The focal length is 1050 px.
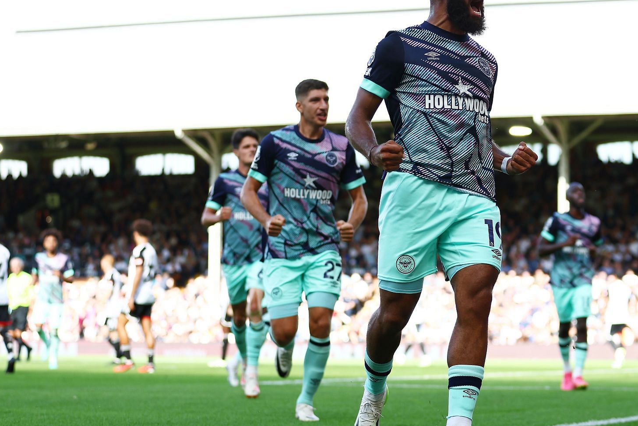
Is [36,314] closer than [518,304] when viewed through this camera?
Yes

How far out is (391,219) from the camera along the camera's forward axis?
193 inches

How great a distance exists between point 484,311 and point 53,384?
28.4ft

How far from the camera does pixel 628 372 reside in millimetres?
16228

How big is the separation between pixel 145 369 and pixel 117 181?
71.5ft

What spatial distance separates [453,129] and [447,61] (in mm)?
336

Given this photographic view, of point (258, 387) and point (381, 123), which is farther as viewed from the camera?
point (381, 123)

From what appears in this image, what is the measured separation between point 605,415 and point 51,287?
1192 cm

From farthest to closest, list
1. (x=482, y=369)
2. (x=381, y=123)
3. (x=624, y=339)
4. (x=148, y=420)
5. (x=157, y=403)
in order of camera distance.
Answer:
(x=381, y=123)
(x=624, y=339)
(x=157, y=403)
(x=148, y=420)
(x=482, y=369)

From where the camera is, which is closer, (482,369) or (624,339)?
(482,369)

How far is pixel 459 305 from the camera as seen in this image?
15.7 ft

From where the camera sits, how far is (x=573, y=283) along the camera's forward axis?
12259mm

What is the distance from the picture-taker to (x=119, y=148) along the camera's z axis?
122ft

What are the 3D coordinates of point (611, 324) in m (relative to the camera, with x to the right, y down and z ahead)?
(5.85, 2.23, 20.97)

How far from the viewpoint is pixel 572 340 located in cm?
1285

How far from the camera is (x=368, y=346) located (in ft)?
17.4

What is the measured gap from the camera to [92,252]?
33213mm

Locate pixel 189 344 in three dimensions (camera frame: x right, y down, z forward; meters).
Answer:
(-3.03, 3.07, 24.78)

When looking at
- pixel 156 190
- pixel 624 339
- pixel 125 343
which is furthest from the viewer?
pixel 156 190

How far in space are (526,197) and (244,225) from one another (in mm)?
22071

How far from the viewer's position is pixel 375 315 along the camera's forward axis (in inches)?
204

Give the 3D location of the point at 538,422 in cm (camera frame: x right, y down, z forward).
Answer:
(161, 154, 771)

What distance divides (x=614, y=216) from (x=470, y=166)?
25.6 m
